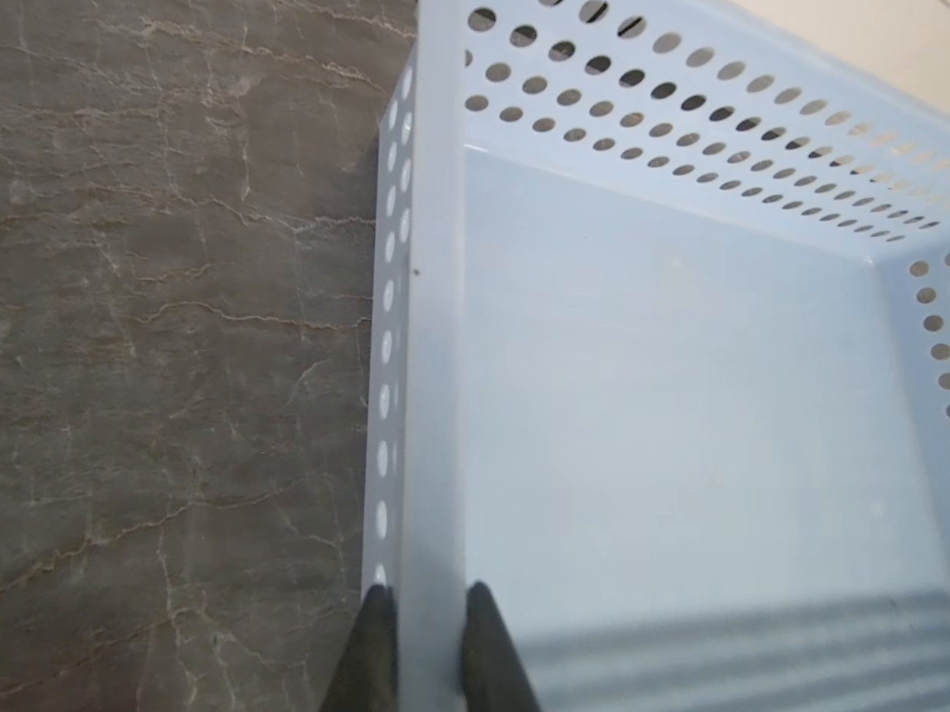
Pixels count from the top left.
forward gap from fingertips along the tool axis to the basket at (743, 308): 16 centimeters.
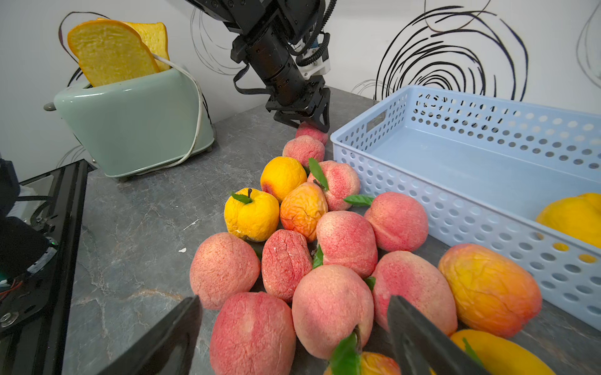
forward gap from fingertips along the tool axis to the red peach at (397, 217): 12 centimeters.
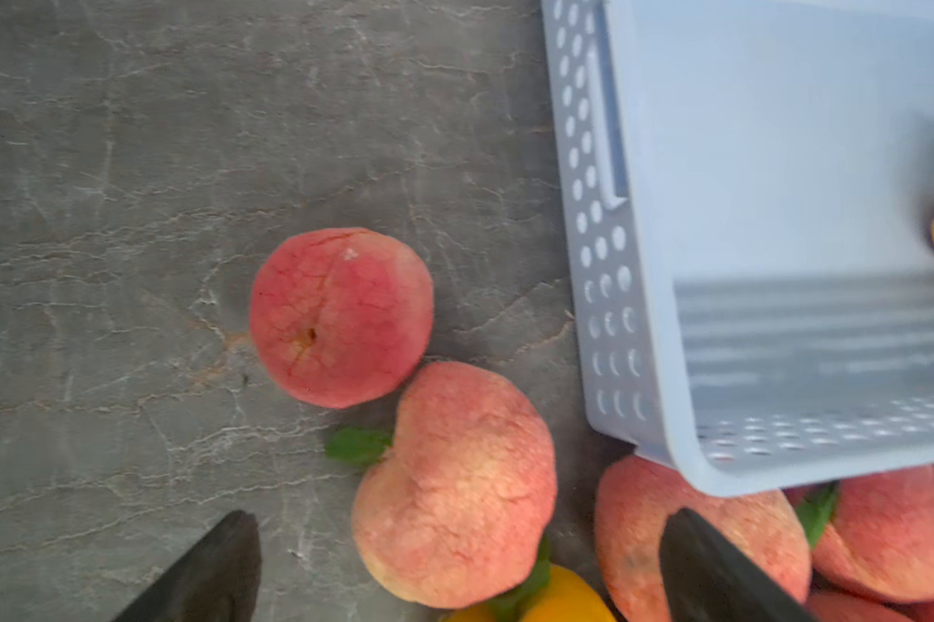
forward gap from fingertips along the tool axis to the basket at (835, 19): 27 centimeters.
